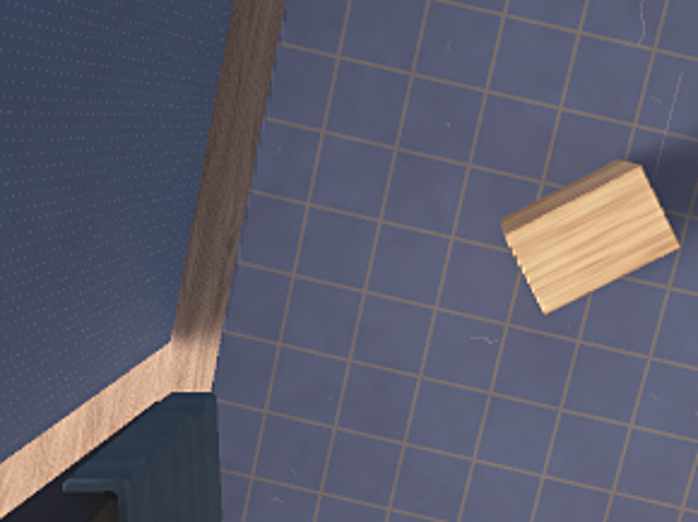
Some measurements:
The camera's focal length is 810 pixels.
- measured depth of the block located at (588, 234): 28.6 cm
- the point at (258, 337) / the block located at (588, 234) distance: 15.5 cm
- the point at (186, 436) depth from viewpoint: 12.7 cm
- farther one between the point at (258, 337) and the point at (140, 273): the point at (140, 273)
